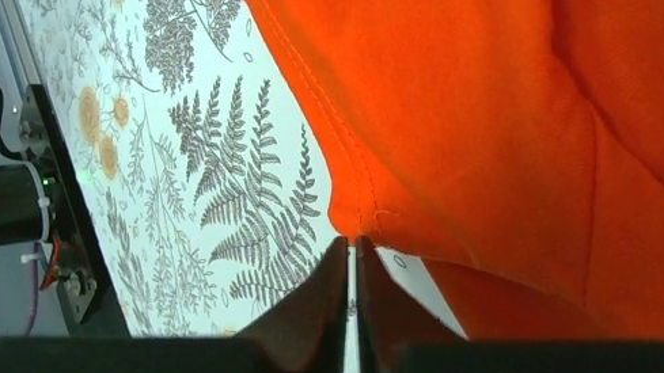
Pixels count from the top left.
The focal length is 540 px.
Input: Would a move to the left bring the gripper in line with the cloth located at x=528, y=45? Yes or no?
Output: No.
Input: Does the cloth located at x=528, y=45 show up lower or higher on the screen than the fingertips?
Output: Higher.
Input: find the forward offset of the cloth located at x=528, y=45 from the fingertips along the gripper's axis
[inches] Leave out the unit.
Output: 0.6
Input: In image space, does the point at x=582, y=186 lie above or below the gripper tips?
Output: Above.
